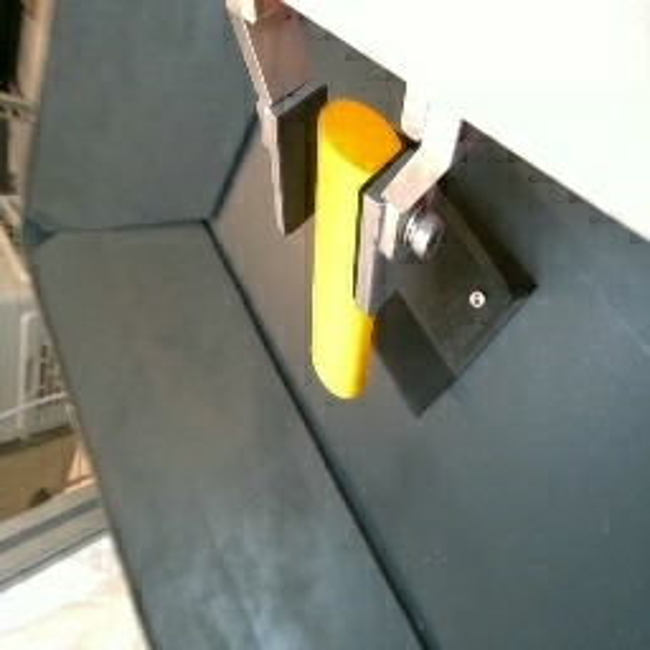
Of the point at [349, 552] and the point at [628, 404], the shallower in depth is the point at [628, 404].
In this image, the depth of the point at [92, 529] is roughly 44 cm.
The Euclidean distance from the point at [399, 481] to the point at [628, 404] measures 18 cm.
